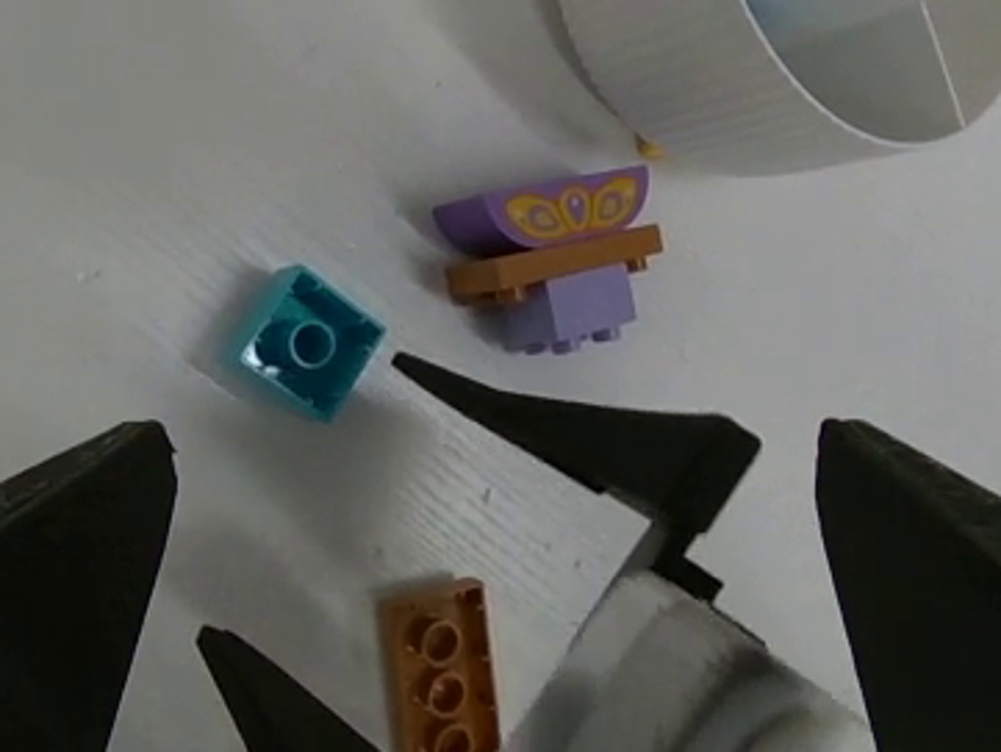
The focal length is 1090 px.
- When the purple lego located at (572, 309) is pulled away from the small teal lego located at (303, 339), which side of the purple lego located at (572, 309) goes first, left or right?
A: right B: left
- A: right
- If you stood in front of the camera, facing it, which way, right or left, would you turn your head to look straight at the small teal lego located at (303, 339)?
A: left B: right
- B: right
- If this photo were cropped to just its right half, would most of the white divided dish located at (677, 54) survive the crop?
A: no B: yes
- B: yes
- Suppose you stand behind the camera facing the same way. Which shoulder, right or left, is the white divided dish located at (677, 54) closer to?
A: left B: right
- B: right
